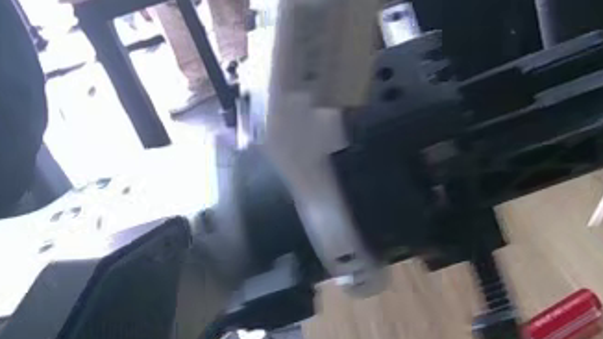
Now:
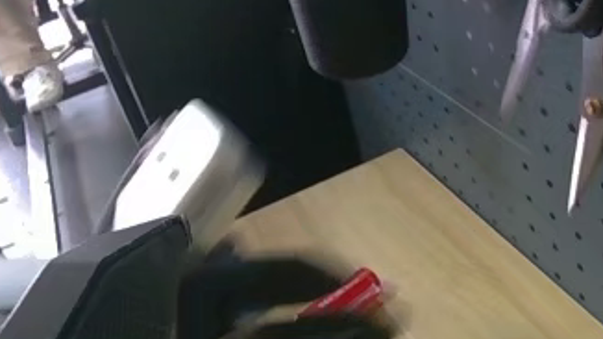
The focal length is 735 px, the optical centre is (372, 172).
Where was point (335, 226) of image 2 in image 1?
[554, 240]
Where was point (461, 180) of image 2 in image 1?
out of view
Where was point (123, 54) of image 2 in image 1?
hidden
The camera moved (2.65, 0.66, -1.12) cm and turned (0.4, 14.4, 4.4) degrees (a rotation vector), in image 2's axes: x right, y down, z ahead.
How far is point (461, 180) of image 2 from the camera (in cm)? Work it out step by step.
Same point in image 1: out of view, so can't triangulate
Depth by eye ≈ 55.3 cm
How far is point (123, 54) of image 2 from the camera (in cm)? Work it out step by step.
Same point in image 1: hidden, so can't triangulate
Depth by eye ≈ 74.3 cm
